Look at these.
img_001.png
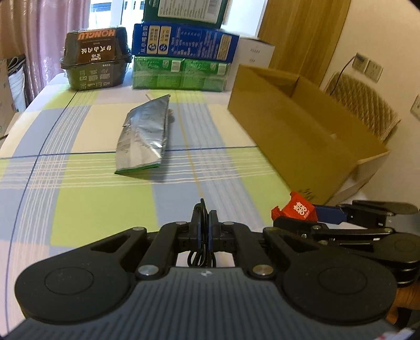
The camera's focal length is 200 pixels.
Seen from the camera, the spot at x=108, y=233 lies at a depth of 8.2 in.
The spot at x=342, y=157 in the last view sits 8.5 in from the camera.
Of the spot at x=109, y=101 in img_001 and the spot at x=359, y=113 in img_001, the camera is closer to the spot at x=109, y=101 in img_001.
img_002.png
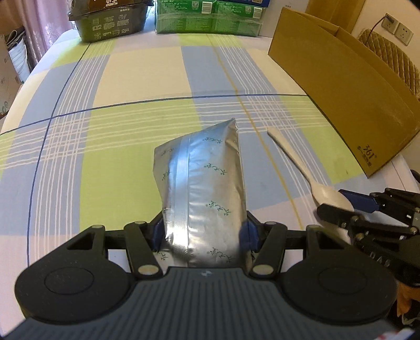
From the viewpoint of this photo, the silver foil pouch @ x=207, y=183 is 5.1 in away.
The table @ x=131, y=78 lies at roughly 10.8 in from the camera.
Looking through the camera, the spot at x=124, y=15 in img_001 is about 43.7 in away.
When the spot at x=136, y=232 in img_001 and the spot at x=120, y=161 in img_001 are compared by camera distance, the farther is the spot at x=120, y=161 in img_001.
